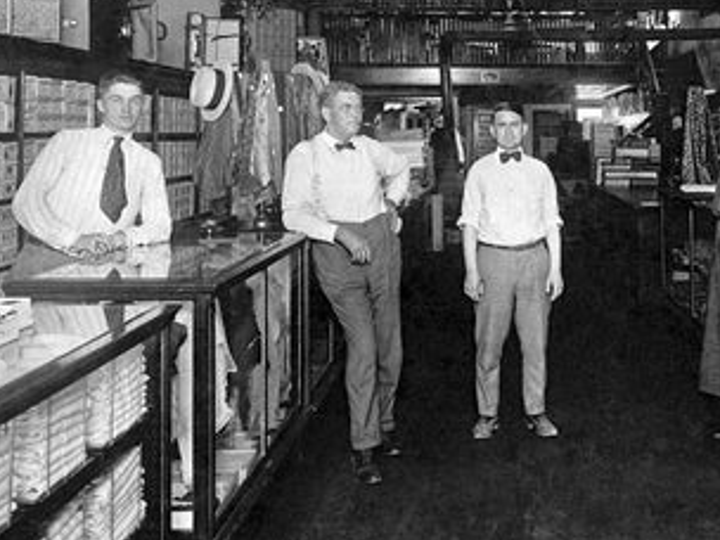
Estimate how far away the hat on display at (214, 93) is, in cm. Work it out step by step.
Endpoints: (211, 65), (211, 121)
Actual size: about 29.9 cm
Apparent size = 121 - 65 = 56 px
Focal length: about 1000 px
Distance from the camera = focal length * actual size / apparent size = 1000 * 29.9 / 56 = 533.9 cm
